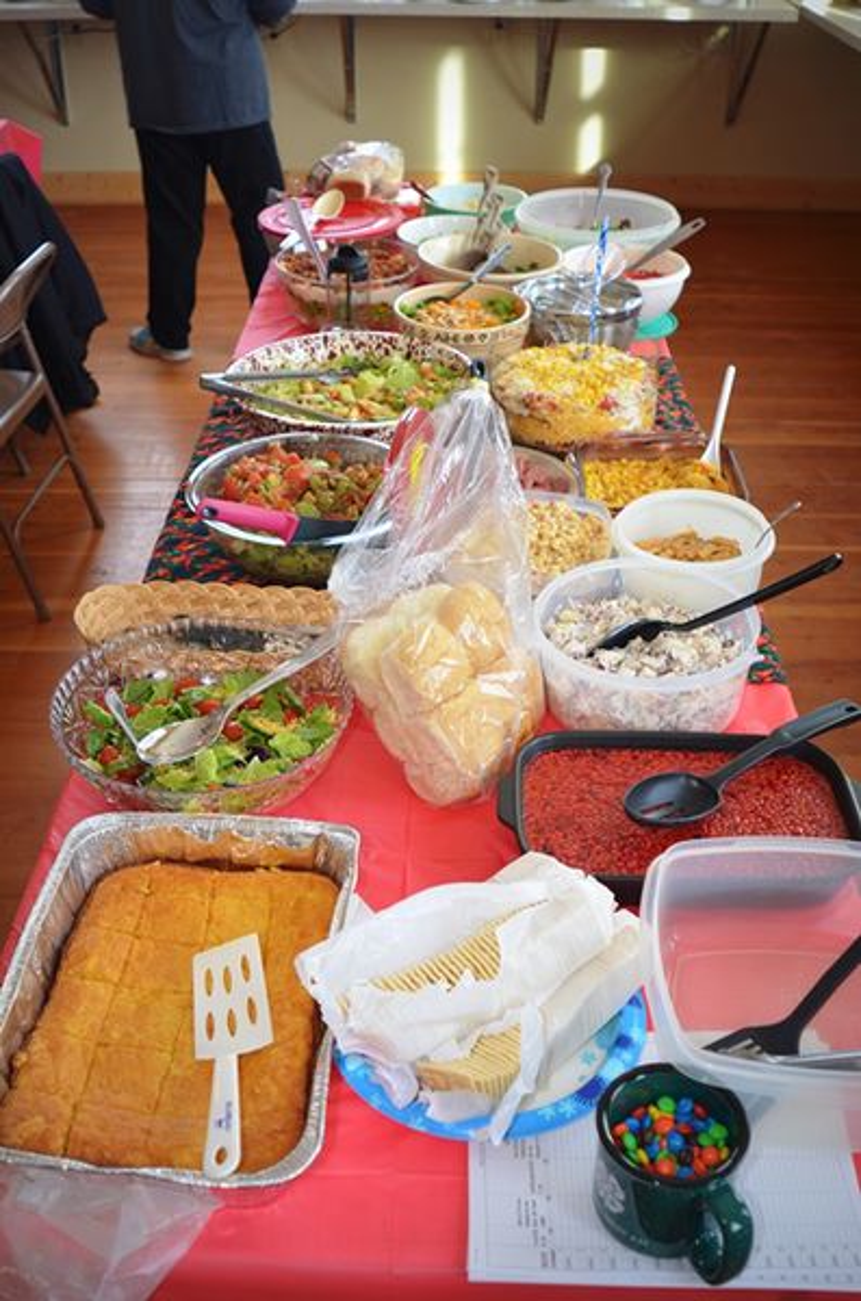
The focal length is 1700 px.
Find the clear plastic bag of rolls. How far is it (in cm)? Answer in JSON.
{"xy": [443, 603], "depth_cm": 156.2}
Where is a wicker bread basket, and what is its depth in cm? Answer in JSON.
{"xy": [198, 603], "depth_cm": 173.4}
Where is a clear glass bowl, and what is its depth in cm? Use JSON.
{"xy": [196, 662], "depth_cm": 167.5}
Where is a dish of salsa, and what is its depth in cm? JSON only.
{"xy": [625, 844], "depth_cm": 147.0}
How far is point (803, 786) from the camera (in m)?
1.52
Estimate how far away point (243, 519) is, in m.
1.78
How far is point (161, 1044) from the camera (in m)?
1.36
